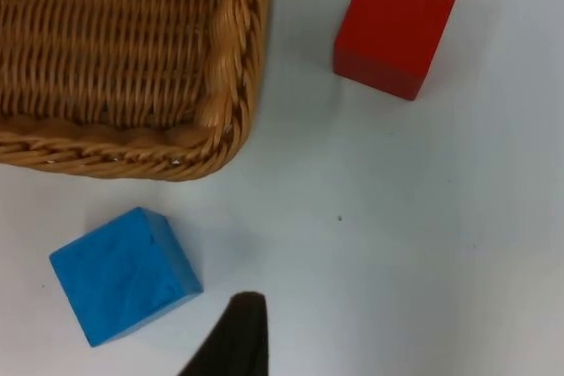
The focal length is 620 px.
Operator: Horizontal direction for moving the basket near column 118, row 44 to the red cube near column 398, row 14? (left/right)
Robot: right
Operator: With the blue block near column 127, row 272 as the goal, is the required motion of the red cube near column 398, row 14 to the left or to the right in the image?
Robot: left
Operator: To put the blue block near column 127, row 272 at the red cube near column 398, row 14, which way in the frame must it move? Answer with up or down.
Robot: up
